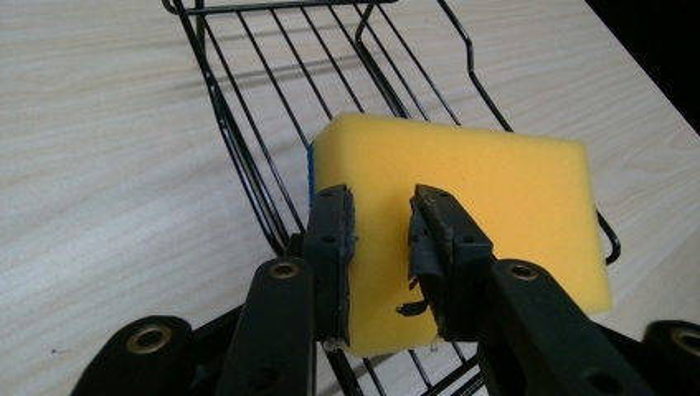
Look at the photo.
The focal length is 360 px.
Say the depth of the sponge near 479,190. Its depth is about 13.2 cm.
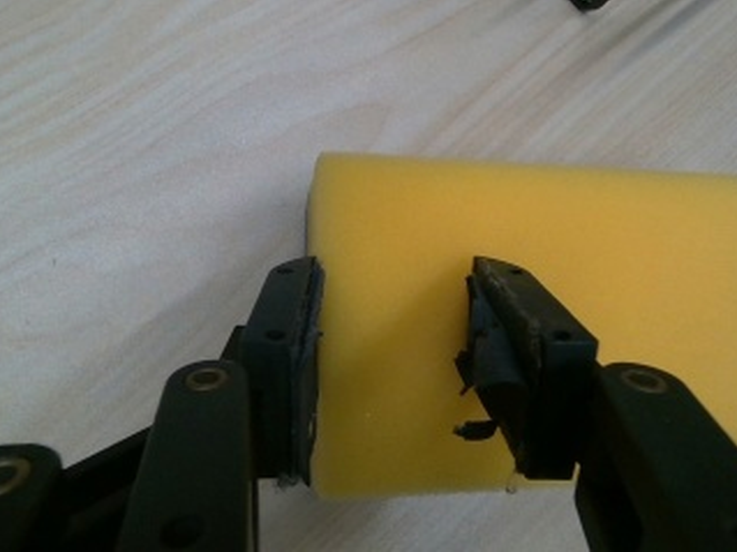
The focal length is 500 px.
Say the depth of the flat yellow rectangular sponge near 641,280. Its depth is about 10.3 cm.
